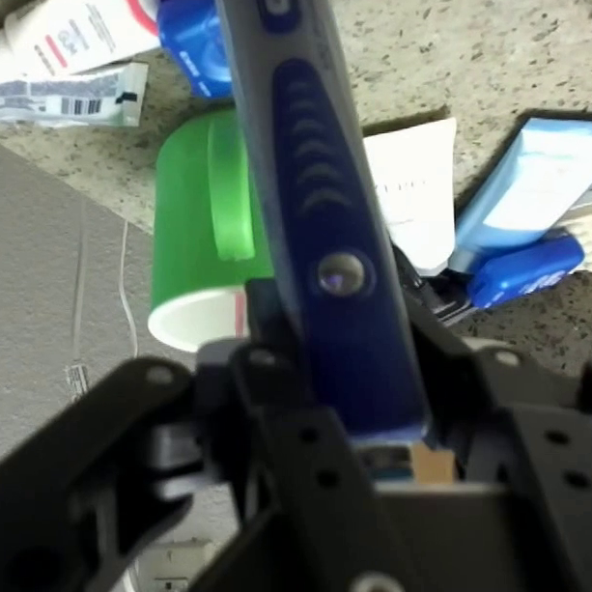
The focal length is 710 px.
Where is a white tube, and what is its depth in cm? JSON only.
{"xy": [84, 28], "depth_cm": 22.6}
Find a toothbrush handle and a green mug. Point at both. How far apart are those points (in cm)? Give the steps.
Toothbrush handle: pixel (341, 298), depth ≈ 13.5 cm
Green mug: pixel (212, 255), depth ≈ 24.2 cm
Difference in the image plane ≈ 2.3 cm
Depth difference = 24.2 − 13.5 = 10.7 cm
Distance = √(difference in the image plane² + depth difference²) = √(2.3² + 10.7²) = 10.9 cm
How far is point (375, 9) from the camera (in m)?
0.233
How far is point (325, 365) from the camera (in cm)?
13.1
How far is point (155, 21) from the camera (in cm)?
22.6
